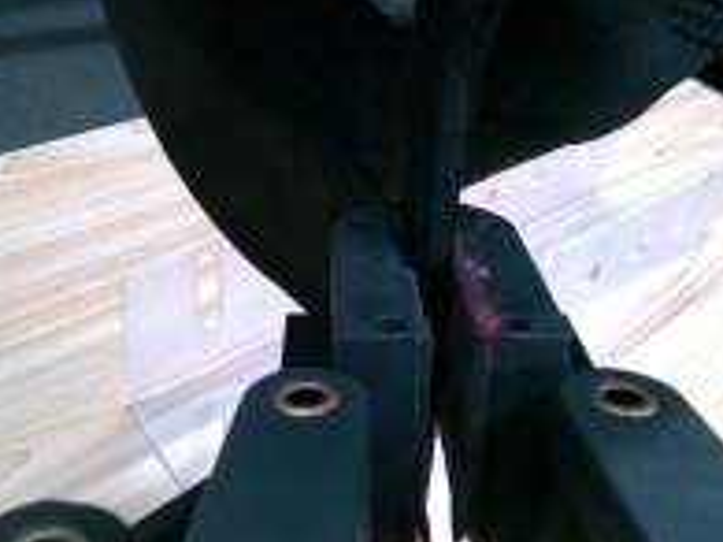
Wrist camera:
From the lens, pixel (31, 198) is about 385 millimetres away.
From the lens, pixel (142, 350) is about 293 millimetres away.
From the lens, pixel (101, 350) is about 326 millimetres away.
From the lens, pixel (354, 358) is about 79 millimetres away.
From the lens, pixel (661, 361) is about 377 millimetres away.
